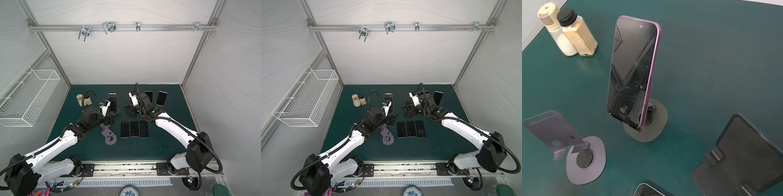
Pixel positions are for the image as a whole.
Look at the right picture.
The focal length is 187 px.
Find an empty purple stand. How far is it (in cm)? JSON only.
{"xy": [569, 143], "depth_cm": 31.2}
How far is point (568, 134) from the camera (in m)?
0.297
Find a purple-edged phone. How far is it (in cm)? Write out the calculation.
Position in the image: (633, 69)
Opposite edges: (622, 121), (639, 19)
Size in pixels = √((639 - 622)² + (121 - 19)²) = 103 px
Actual size ≈ 14.4 cm
Distance from the camera = focal length · actual size / size in pixels = 187 · 14.4 / 103 = 26.1 cm
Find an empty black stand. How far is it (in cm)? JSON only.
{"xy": [742, 164], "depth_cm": 21.5}
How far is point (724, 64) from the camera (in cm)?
36.4
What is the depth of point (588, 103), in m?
0.417
